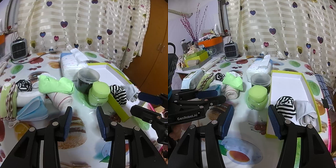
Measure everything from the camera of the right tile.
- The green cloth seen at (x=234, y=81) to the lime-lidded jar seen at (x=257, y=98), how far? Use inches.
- Around 4.6 in, point to point.
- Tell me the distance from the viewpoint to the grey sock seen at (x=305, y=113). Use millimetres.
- About 157 mm.
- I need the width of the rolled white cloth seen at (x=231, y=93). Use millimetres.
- 47 mm, roughly.
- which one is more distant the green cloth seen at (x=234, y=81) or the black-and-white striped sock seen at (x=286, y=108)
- The green cloth is further.
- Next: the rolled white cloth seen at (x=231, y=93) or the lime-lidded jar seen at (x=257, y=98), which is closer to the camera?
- Closer: the lime-lidded jar
